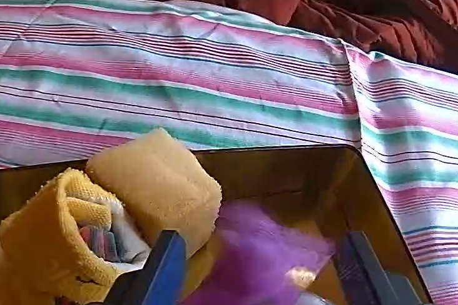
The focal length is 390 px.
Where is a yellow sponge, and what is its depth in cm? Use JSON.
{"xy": [157, 188], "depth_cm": 17.0}
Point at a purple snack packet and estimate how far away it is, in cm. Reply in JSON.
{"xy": [258, 288], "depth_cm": 17.3}
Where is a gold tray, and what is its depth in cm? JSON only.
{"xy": [295, 160], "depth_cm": 23.9}
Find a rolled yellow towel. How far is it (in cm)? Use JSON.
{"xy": [51, 244], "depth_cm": 12.4}
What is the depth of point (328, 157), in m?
0.242
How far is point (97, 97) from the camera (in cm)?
30.4
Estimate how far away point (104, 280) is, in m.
0.132
